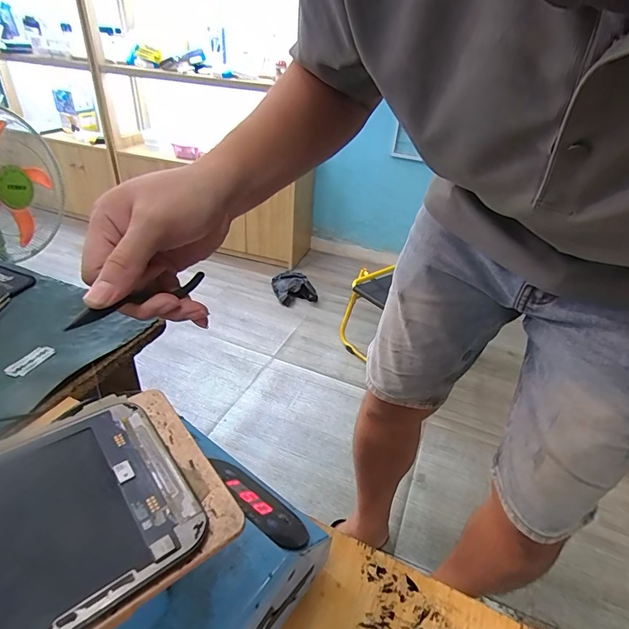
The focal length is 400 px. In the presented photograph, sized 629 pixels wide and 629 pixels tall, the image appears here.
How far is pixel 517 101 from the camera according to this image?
227mm

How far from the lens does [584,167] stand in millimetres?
228

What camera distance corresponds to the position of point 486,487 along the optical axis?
1119mm

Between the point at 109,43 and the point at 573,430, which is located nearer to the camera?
the point at 573,430

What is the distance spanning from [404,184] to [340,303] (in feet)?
2.283

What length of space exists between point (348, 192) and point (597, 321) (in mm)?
1740

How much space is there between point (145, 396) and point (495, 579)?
0.700 meters

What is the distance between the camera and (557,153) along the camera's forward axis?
0.228 m

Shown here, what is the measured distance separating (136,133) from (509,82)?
7.157 ft

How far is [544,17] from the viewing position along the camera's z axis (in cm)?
19.0

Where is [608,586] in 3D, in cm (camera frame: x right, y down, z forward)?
(68.0, 62.8, 93.4)

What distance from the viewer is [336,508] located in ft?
3.384

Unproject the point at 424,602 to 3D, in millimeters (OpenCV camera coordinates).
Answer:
(66, 173, 243)

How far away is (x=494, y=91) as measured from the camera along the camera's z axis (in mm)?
231

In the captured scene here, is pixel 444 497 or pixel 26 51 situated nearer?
pixel 444 497

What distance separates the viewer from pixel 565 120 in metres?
0.210

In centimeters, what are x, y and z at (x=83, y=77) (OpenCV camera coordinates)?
(-120.1, -123.4, 210.1)

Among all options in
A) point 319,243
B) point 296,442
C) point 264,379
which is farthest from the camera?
point 319,243

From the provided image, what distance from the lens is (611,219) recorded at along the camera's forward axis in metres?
0.245

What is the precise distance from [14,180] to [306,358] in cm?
117.3

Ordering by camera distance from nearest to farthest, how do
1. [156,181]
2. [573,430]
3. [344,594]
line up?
[344,594] < [156,181] < [573,430]

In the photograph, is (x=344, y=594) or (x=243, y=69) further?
(x=243, y=69)

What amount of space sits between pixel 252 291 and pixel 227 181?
1460mm
